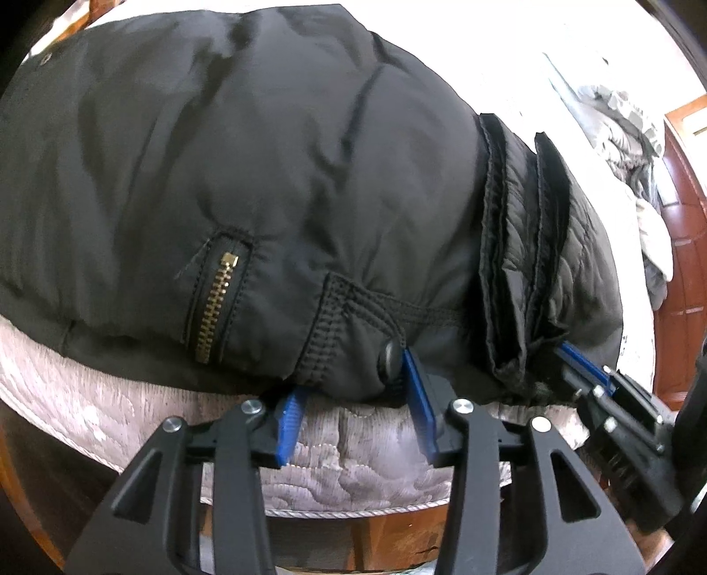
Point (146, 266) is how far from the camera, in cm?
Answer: Roughly 8 centimetres
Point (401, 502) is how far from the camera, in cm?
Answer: Roughly 14 centimetres
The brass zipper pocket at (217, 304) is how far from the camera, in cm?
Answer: Roughly 8 centimetres
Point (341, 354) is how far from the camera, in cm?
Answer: Roughly 10 centimetres
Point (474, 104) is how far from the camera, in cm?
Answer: Roughly 26 centimetres
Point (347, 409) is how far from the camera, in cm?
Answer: Roughly 13 centimetres
